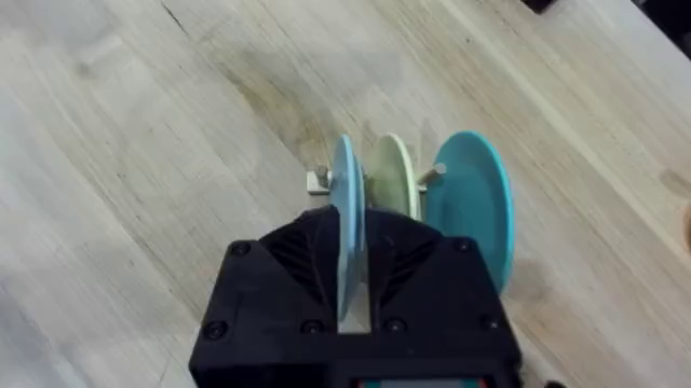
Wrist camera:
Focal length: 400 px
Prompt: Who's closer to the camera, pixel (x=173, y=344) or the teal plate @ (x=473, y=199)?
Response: The teal plate @ (x=473, y=199).

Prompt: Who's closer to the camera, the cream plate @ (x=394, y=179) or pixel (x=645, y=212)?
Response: The cream plate @ (x=394, y=179).

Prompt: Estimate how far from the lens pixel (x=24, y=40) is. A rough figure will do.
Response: Approximately 32 centimetres.

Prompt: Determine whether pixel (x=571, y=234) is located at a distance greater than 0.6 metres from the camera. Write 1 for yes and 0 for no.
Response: 0

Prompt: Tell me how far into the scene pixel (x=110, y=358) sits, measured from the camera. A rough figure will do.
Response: Approximately 30 centimetres.

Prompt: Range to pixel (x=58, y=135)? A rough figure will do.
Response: Approximately 31 centimetres.

